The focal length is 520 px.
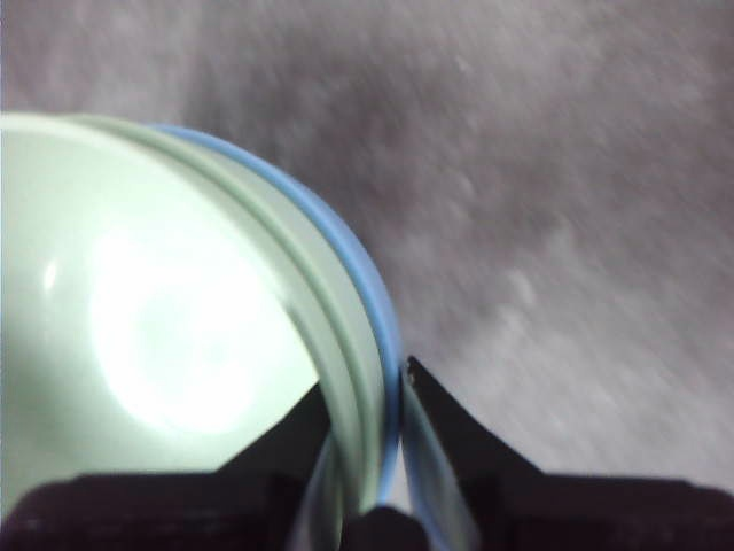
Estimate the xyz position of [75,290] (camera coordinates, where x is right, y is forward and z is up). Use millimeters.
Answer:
(-89, 153, -5)

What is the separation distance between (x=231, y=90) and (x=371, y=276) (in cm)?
10.4

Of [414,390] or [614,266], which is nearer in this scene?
[414,390]

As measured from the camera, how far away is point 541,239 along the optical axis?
0.161 meters

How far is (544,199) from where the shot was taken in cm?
16.0

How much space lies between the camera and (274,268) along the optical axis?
9.2 cm

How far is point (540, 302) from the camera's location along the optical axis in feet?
0.536

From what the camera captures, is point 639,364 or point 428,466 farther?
point 639,364

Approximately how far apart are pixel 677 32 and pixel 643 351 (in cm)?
9.2

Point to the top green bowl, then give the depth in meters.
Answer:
(149, 323), 0.157 meters

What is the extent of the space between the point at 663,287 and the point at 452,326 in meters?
0.064

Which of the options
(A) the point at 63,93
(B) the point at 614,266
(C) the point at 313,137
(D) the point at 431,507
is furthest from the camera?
(A) the point at 63,93

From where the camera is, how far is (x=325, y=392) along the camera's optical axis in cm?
9.5

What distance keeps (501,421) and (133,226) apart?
0.128 m

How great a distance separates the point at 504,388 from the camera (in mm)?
169

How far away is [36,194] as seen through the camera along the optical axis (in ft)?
0.447

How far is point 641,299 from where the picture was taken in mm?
155

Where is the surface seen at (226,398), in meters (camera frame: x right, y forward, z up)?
(-0.046, 0.158, -0.038)
